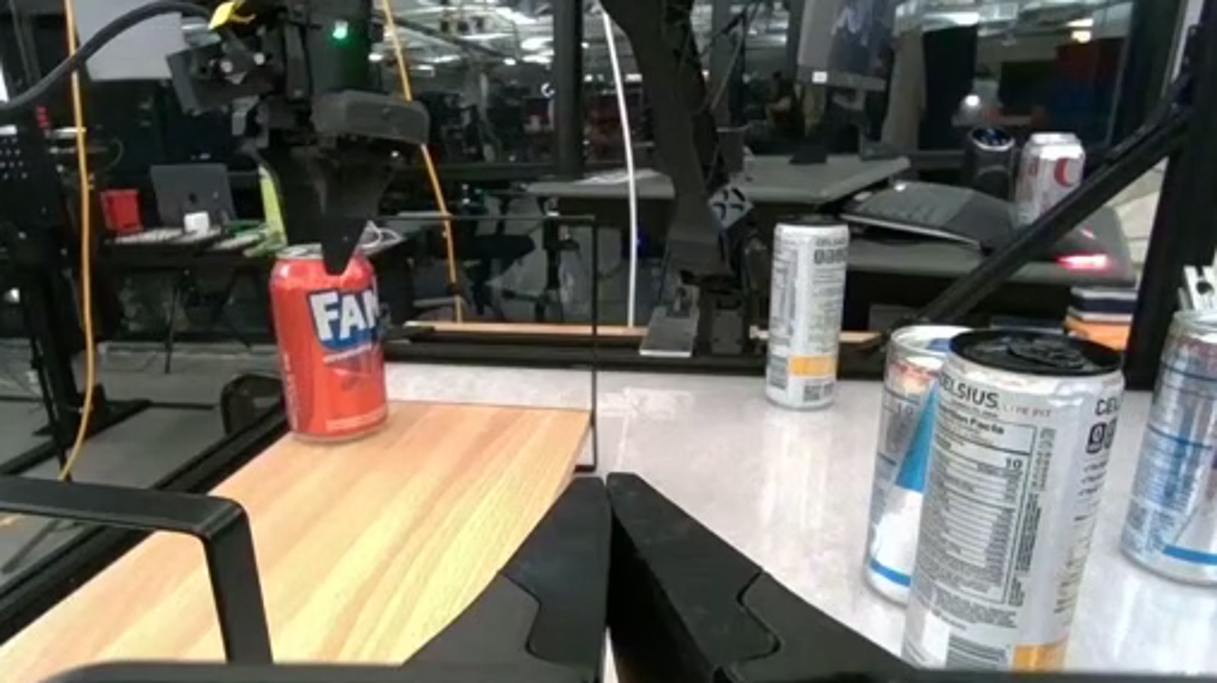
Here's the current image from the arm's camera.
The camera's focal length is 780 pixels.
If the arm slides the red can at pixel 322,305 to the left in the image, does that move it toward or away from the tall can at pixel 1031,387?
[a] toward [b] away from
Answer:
[b] away from
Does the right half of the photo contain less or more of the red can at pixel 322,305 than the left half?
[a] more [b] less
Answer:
[b] less
